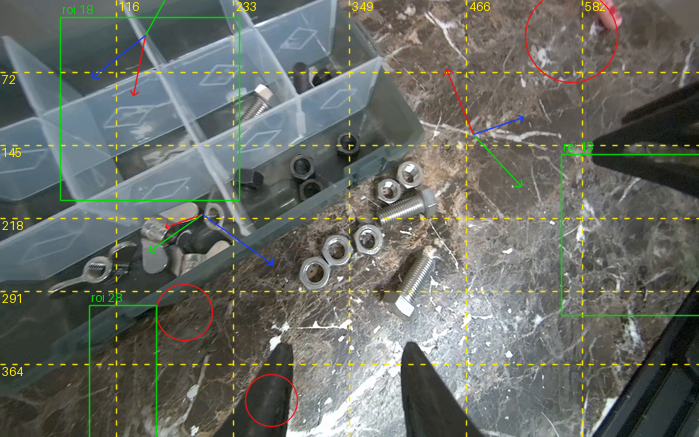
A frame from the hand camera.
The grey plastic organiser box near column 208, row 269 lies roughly 11 centimetres from the fingertips.
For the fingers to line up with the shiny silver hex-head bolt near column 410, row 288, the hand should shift 5 centimetres right.
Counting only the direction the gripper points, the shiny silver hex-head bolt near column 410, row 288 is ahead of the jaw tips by 9 centimetres.
